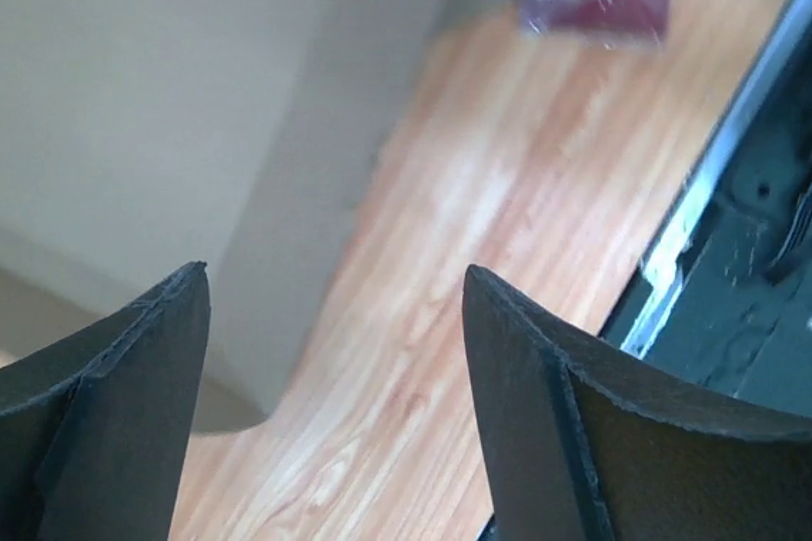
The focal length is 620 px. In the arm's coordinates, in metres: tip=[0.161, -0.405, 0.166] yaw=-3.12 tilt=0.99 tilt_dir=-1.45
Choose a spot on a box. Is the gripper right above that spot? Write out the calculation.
Box: pixel (130, 73)
Going straight down, the gripper lands at: (383, 268)
Error right in the image ≈ -0.132 m
Error up in the image ≈ 0.101 m
Image right, in the arm's axes = (cos(yaw), sin(yaw)) = (cos(-3.12), sin(-3.12)) = (-1.000, -0.022)
Image up, in the arm's axes = (-sin(yaw), cos(yaw)) = (0.022, -1.000)
Move = error right × image right + error up × image up = -0.132 × (-1.000, -0.022) + 0.101 × (0.022, -1.000) = (0.134, -0.098) m
New position = tip + move = (0.161, -0.405) + (0.134, -0.098) = (0.295, -0.503) m
Length of the move = √(0.134² + (-0.098)²) = 0.166 m
Lined up (within 0.02 m)? 0.166 ≥ 0.02, so no
